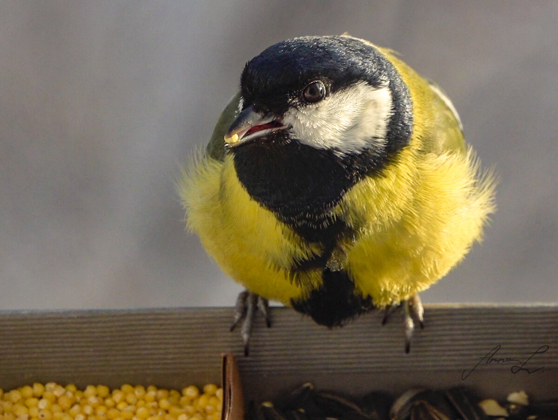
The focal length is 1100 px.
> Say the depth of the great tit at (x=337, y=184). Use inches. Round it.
9 in
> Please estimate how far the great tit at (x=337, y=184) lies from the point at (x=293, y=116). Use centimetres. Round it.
2 cm
